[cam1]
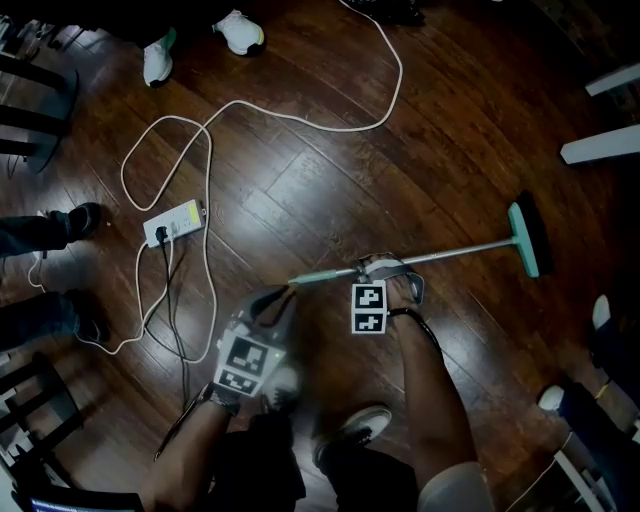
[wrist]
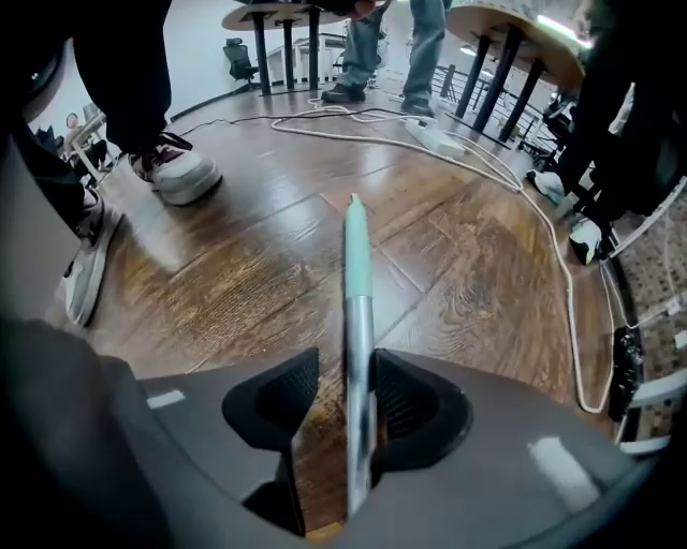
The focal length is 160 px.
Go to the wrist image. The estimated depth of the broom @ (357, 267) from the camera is 5in.
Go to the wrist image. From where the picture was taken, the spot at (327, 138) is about 11in away.
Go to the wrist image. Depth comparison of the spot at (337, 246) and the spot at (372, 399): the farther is the spot at (337, 246).
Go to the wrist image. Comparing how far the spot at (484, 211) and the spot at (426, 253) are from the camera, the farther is the spot at (484, 211).
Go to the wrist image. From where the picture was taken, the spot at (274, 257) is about 5in away.
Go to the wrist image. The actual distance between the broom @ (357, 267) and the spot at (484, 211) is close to 10in.
